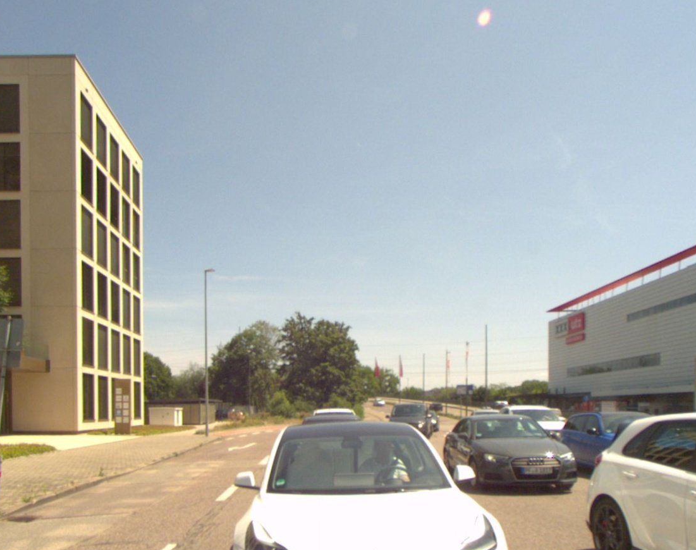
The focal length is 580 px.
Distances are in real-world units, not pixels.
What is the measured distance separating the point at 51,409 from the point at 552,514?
32.7m

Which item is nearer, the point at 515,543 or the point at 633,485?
the point at 633,485

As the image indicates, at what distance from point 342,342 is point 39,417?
50.6 m

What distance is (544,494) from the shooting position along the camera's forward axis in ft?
34.2

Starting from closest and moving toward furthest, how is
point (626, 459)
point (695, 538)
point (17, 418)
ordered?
point (695, 538), point (626, 459), point (17, 418)

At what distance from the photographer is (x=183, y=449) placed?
2375 centimetres

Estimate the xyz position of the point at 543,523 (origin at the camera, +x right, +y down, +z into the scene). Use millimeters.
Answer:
(2721, 3459, 7719)

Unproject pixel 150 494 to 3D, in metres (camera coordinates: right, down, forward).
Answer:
(-4.36, 4.71, 11.54)

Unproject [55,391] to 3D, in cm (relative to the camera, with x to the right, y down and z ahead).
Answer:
(-1798, 694, 3309)

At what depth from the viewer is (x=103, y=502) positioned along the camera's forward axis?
419 inches

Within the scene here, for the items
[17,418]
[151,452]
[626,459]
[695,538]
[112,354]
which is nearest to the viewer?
[695,538]

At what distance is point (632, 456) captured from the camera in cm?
526

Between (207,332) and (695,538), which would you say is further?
(207,332)

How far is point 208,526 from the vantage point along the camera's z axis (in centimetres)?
792

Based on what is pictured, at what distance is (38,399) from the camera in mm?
32879

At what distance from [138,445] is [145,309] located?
81.5 feet

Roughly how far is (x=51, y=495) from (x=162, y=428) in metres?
32.3

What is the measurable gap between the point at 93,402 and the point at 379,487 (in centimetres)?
3544

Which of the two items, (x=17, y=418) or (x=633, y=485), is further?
(x=17, y=418)

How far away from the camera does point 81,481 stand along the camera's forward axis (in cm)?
1310

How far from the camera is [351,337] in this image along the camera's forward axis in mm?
80149

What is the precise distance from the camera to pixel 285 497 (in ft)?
19.6

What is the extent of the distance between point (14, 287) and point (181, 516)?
103 feet
